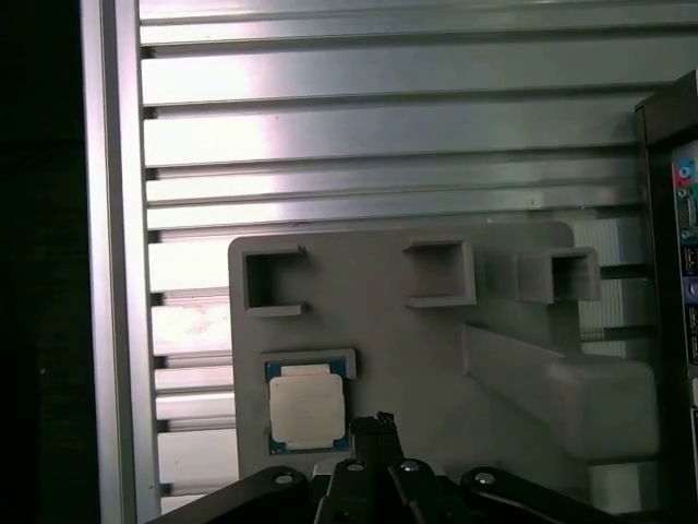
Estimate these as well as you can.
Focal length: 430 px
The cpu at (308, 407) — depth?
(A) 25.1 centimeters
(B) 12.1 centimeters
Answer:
(A)
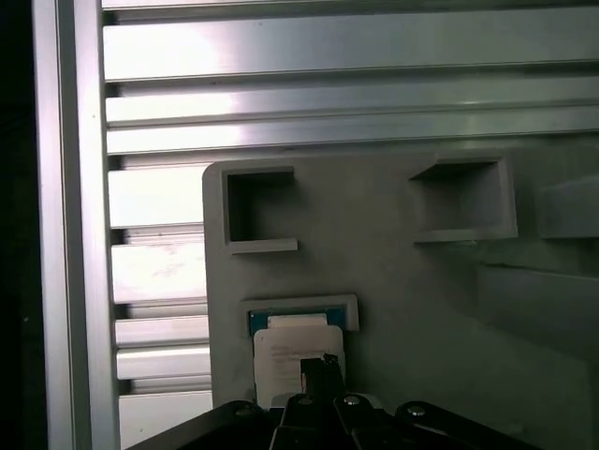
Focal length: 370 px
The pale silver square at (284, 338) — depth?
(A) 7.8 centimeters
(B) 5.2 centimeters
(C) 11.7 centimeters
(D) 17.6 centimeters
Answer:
(D)
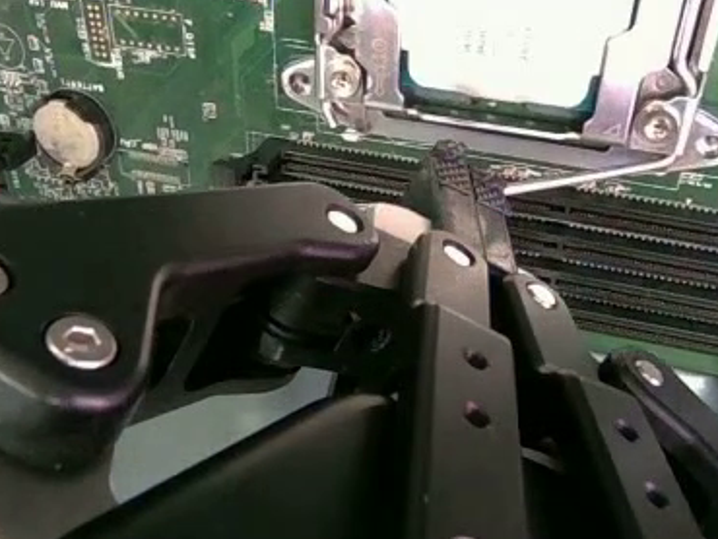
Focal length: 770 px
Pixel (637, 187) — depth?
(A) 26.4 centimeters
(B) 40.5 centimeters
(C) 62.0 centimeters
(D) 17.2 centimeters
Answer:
(D)
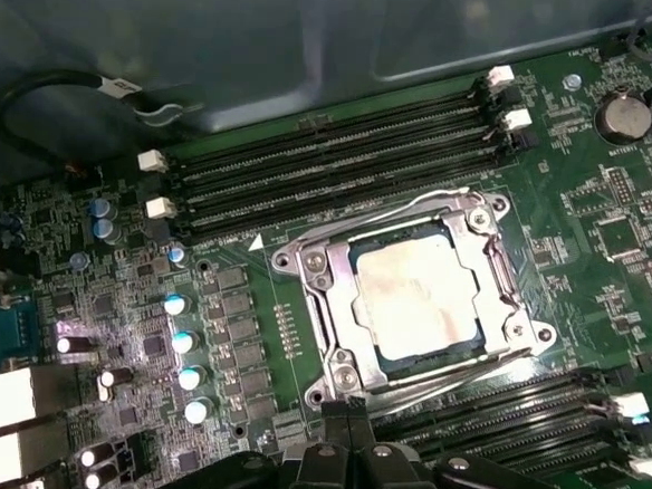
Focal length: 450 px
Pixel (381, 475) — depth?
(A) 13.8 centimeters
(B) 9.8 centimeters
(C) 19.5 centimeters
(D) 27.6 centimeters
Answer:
(B)
